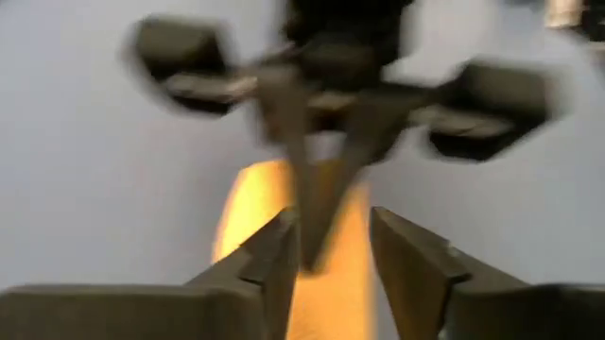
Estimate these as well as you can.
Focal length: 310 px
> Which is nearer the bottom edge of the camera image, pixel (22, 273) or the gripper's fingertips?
Pixel (22, 273) is closer to the bottom edge than the gripper's fingertips.
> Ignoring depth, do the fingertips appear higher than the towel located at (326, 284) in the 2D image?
Yes.
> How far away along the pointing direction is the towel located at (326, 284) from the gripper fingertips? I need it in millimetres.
8 millimetres.
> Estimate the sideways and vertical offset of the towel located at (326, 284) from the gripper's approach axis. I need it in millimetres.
1 millimetre to the left, 32 millimetres down.
